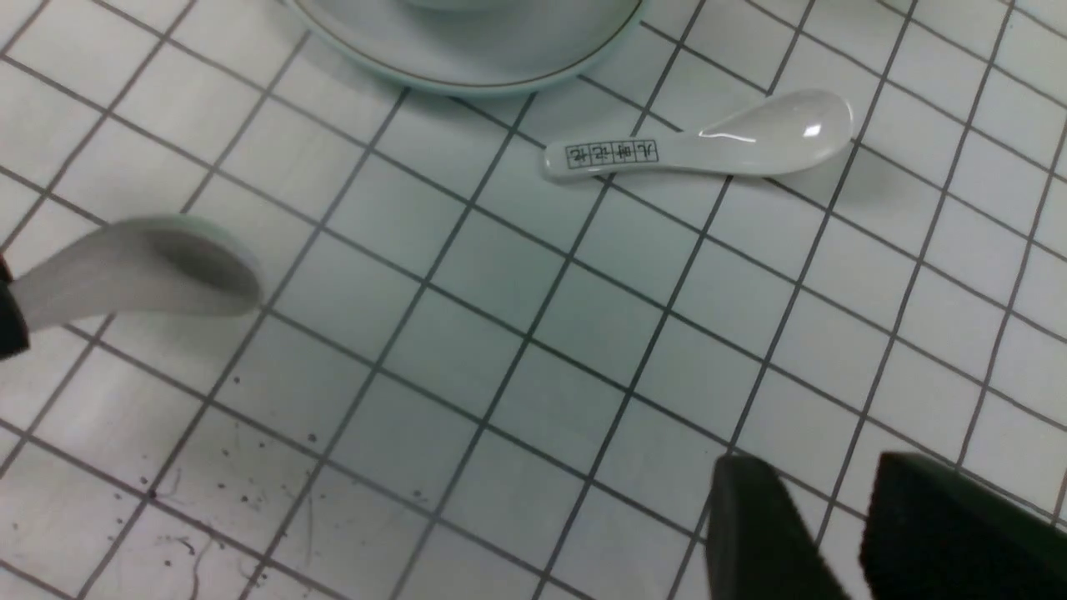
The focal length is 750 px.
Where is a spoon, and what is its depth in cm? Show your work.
Pixel: (790, 132)
Edge pixels: (565, 180), (852, 119)
Size in pixels = √((852 − 565)² + (180 − 119)²) = 293 px
Actual size ≈ 12.7 cm
Distance from the camera = focal length × actual size ÷ size in pixels = 750 × 12.7 ÷ 293 = 32.5 cm
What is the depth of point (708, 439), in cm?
31.6
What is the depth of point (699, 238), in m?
0.337
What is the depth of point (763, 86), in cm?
36.2
